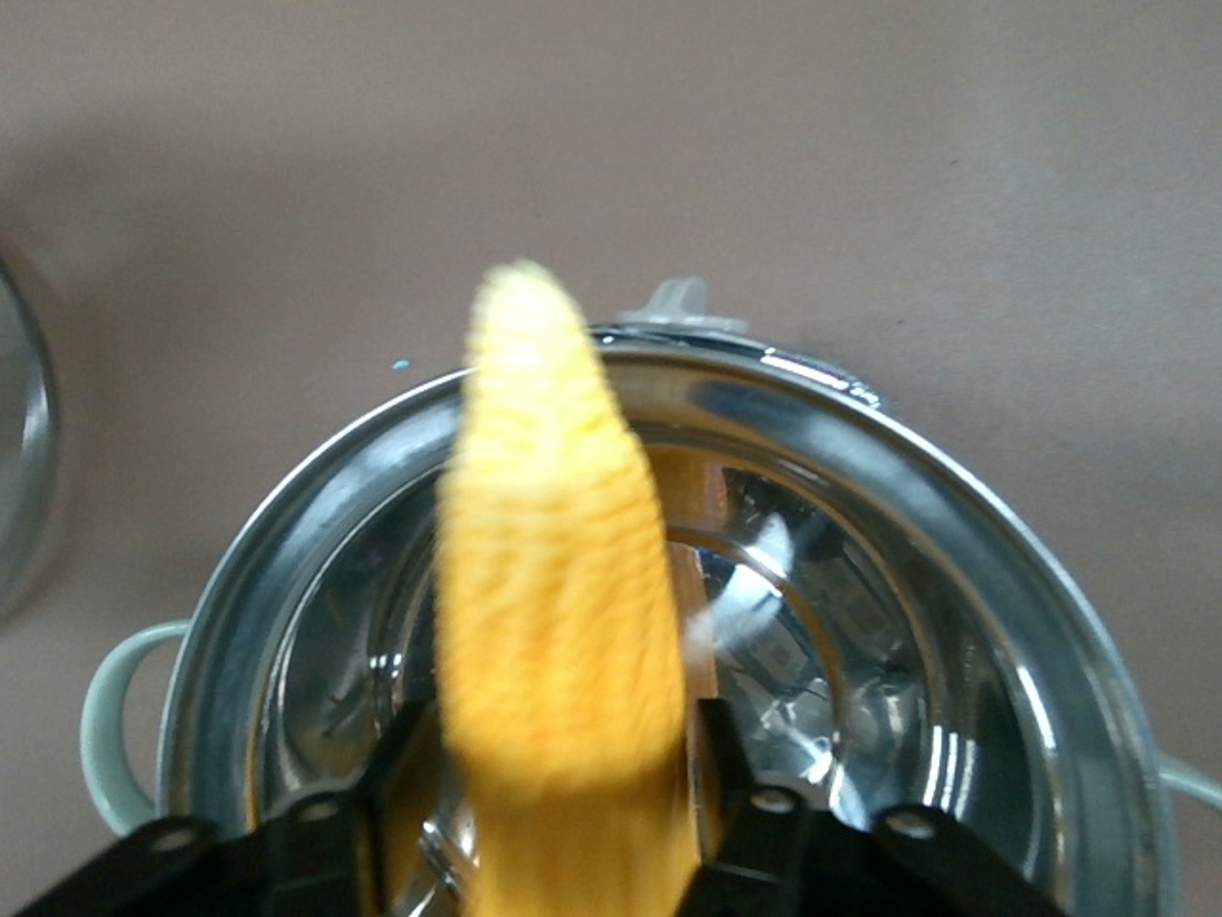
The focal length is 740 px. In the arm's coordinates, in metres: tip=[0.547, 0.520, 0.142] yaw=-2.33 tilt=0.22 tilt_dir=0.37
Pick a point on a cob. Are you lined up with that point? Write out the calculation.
Cob: at (558, 610)
Spot straight below the gripper: (566, 730)
Gap right in the picture ~ 0.000 m
Gap up in the picture ~ 0.028 m
Picture right, in the arm's axes = (cos(yaw), sin(yaw)) = (cos(-2.33), sin(-2.33)) = (-0.688, -0.725)
Picture up, in the arm's axes = (-sin(yaw), cos(yaw)) = (0.725, -0.688)
Move = gap right * picture right + gap up * picture up = 0.000 * (-0.688, -0.725) + 0.028 * (0.725, -0.688) = (0.020, -0.019) m
Goal = tip + move = (0.547, 0.520) + (0.020, -0.019) = (0.567, 0.501) m
Length of the move = sqrt(0.020**2 + (-0.019)**2) = 0.028 m
Lined up (within 0.02 m)? 0.028 >= 0.02, so no
